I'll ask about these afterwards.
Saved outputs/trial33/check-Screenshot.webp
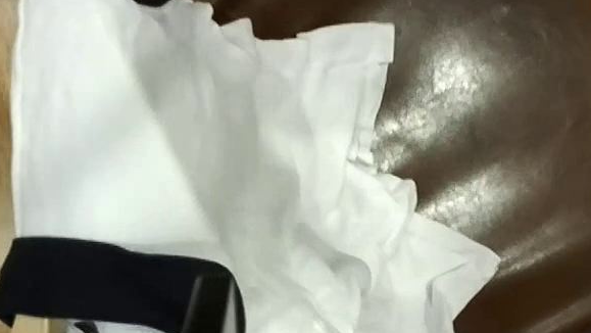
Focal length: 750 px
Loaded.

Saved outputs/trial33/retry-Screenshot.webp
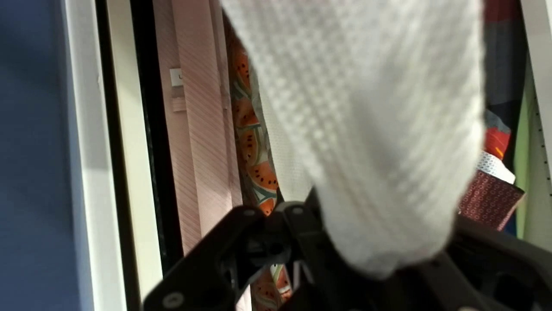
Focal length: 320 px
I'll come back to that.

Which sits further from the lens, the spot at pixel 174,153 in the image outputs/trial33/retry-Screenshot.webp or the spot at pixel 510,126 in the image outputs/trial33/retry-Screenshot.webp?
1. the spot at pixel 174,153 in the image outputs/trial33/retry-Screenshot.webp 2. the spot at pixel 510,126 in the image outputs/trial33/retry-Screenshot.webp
2
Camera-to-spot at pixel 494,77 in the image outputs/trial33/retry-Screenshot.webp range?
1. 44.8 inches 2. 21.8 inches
2
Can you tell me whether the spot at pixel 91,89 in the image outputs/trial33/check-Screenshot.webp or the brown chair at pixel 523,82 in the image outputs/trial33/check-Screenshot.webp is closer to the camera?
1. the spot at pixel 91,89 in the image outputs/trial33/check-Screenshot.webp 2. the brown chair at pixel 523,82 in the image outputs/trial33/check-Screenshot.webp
1
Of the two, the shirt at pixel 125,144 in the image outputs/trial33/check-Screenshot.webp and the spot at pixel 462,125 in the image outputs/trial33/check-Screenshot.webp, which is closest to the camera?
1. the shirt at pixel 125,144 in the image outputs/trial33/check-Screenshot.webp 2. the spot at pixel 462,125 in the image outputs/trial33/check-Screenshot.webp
1
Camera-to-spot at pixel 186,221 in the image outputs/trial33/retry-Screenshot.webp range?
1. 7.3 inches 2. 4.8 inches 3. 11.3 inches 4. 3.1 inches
3
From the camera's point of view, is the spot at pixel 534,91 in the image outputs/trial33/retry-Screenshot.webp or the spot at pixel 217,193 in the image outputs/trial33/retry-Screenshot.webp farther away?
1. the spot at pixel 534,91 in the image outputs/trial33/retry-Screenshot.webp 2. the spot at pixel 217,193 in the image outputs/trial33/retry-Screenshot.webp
1
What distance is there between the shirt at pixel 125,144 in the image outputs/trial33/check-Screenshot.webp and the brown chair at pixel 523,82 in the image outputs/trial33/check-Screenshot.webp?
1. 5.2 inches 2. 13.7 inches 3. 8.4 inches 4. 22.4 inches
4
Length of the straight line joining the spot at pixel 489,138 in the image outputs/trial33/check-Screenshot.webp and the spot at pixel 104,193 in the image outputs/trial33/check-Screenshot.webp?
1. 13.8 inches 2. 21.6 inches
2
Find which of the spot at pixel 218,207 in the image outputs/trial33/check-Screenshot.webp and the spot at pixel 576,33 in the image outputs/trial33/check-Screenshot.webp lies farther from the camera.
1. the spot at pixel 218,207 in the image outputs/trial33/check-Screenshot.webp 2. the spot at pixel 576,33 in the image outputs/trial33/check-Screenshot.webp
2
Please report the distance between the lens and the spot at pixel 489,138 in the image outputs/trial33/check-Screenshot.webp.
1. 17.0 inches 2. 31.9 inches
2
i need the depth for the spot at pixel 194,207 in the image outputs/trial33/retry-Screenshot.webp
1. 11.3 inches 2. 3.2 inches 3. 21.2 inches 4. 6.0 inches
1
